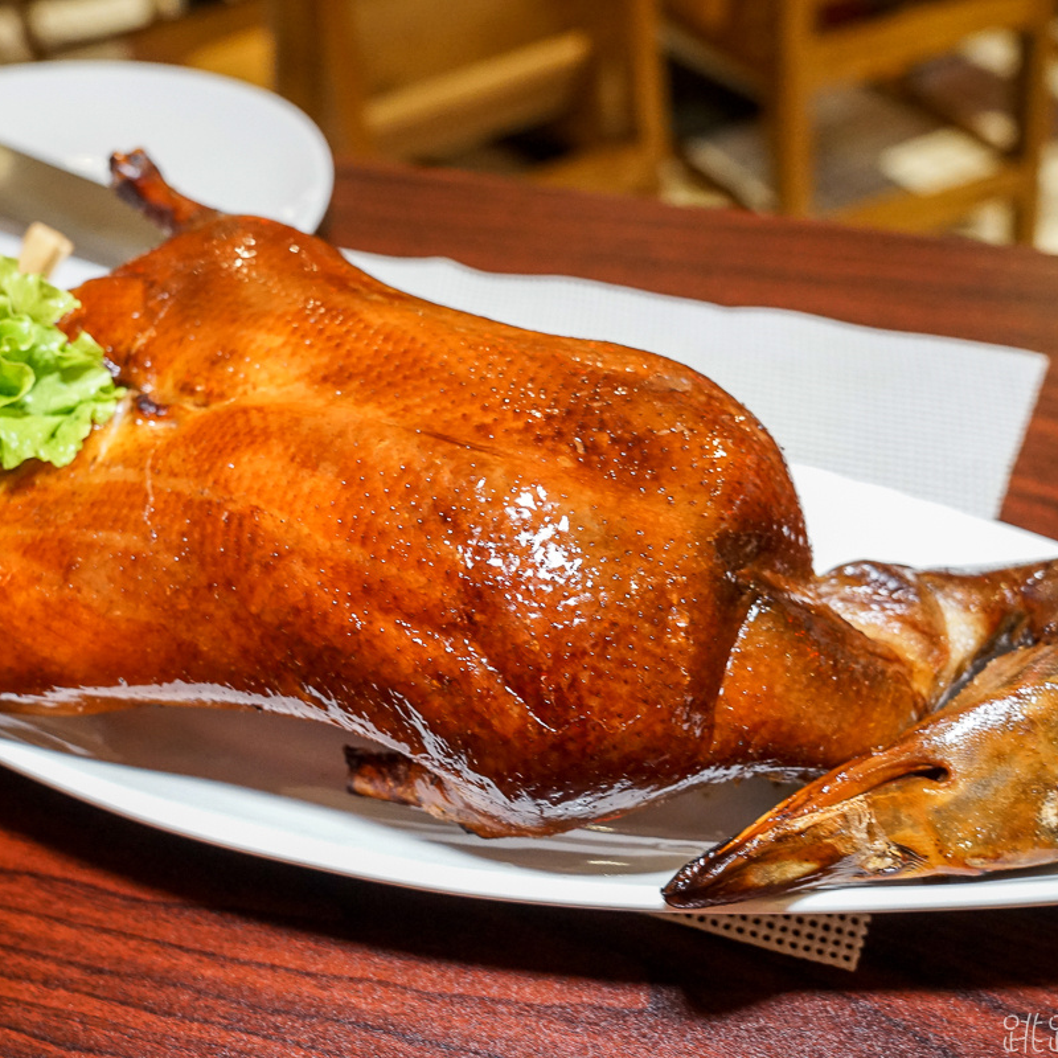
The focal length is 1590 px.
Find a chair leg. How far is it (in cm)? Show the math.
Location: (1033, 126)
Opposite edges: (1024, 244), (1049, 15)
Span in pixels = √((1049 − 1024)² + (244 − 15)²) = 230 px
Real span ≈ 20.2 cm
Depth = focal length × real span / span in pixels = 1590 × 20.2 / 230 = 139.6 cm
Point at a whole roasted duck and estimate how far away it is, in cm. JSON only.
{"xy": [515, 587], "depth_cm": 51.9}
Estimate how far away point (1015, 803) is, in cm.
50.4
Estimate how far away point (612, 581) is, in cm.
51.7
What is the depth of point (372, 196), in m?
0.938
